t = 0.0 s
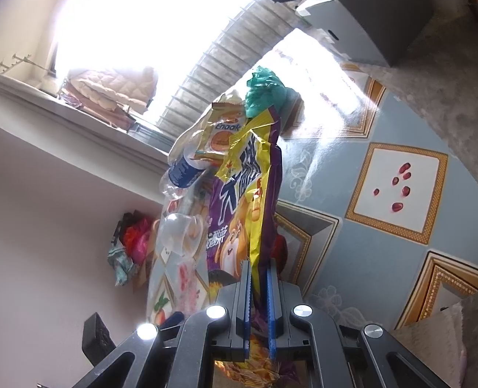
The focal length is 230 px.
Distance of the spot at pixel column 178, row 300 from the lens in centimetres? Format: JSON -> {"value_cm": 33.7}
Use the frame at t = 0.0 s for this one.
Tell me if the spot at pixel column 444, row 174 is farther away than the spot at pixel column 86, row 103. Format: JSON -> {"value": false}
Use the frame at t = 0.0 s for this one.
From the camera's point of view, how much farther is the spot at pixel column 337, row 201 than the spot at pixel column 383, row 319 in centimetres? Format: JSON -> {"value_cm": 6.9}
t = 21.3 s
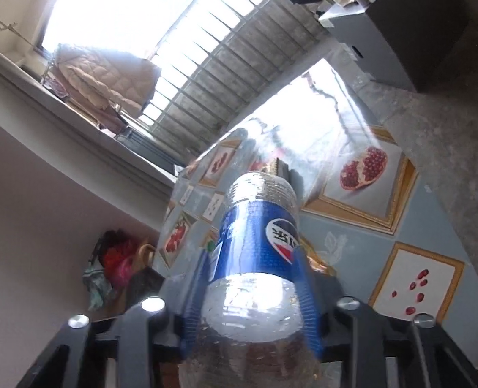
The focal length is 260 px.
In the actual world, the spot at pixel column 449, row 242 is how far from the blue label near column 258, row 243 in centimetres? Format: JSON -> {"value_cm": 16.0}
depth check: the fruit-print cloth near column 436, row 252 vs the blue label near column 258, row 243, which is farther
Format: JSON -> {"value": "fruit-print cloth"}
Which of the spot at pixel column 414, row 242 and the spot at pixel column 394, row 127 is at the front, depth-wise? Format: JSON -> {"value": "spot at pixel column 414, row 242"}
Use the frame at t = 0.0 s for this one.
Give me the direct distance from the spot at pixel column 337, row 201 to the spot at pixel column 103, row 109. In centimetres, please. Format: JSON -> {"value_cm": 208.6}
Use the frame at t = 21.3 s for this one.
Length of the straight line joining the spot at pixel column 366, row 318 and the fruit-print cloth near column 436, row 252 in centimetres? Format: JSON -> {"value_cm": 14.6}
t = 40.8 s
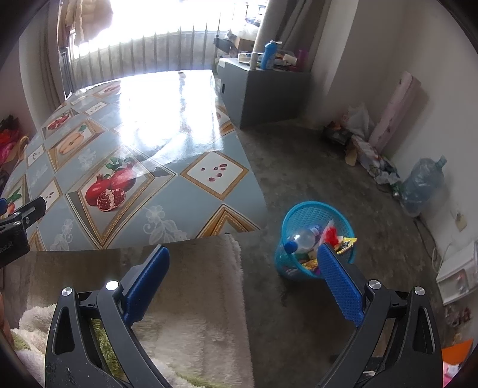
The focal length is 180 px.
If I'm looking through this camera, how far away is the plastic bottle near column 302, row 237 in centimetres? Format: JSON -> {"value_cm": 49.0}
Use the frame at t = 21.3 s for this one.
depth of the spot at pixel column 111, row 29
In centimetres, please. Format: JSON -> {"value_cm": 177.9}
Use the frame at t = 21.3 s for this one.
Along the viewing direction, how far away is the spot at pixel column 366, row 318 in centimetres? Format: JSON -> {"value_cm": 6.7}
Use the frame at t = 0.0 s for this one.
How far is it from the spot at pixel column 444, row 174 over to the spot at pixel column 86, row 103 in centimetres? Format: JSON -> {"value_cm": 223.5}
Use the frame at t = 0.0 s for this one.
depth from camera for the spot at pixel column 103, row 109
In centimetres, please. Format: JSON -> {"value_cm": 163.0}
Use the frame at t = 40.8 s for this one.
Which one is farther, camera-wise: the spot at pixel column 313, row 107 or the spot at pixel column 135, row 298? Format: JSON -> {"value": "spot at pixel column 313, row 107"}
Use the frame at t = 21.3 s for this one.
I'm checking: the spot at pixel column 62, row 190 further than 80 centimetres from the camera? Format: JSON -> {"value": true}
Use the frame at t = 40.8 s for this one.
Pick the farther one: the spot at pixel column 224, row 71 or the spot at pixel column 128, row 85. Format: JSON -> {"value": "spot at pixel column 224, row 71"}
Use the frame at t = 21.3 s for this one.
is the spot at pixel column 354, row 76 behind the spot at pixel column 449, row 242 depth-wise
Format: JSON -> {"value": true}
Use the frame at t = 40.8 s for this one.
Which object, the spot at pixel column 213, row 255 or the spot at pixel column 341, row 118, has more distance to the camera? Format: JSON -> {"value": "spot at pixel column 341, row 118"}
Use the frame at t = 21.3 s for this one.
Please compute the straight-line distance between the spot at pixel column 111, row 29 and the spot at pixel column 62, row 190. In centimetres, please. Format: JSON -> {"value_cm": 156.2}
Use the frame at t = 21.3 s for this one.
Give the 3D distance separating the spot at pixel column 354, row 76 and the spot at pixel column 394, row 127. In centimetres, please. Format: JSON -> {"value_cm": 54.2}
